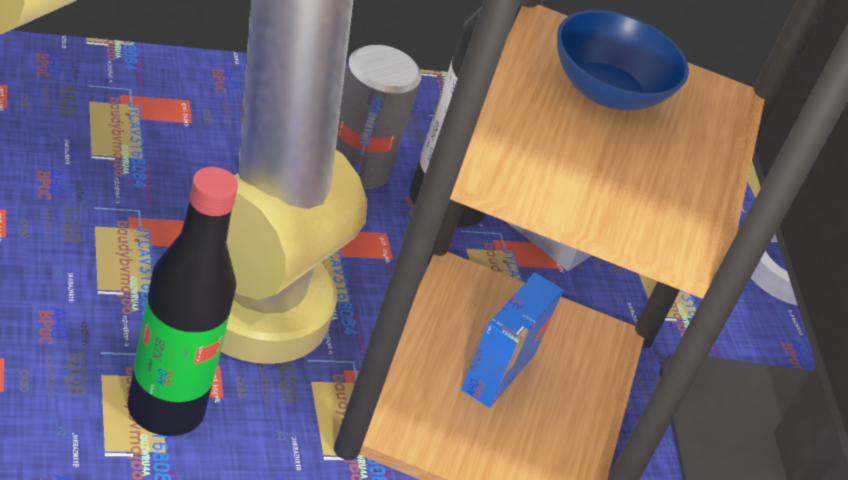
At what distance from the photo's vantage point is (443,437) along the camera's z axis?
4.041 feet

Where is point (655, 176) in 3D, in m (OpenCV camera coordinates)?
(0.161, -0.044, 1.092)

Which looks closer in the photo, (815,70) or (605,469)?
(605,469)

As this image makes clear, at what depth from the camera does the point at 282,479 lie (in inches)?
46.33

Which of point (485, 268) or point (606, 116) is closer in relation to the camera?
point (606, 116)

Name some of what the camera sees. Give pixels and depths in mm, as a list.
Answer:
- box (511, 339): 1216 mm
- can (376, 110): 1375 mm

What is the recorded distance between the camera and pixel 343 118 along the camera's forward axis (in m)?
1.398

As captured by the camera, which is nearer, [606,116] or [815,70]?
[606,116]

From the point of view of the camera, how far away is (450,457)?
121.8 cm

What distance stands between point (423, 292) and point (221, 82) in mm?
318

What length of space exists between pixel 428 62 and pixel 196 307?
1.879 metres

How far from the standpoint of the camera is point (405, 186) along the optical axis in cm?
146.2

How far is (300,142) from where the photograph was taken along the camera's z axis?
1143 millimetres

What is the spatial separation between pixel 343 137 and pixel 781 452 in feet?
1.536

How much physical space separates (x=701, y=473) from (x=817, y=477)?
3.86 inches

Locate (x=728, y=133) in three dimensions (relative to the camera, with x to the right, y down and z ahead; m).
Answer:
(0.224, -0.078, 1.153)

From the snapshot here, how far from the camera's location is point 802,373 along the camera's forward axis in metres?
1.397

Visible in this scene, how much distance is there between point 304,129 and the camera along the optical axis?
1.137 meters
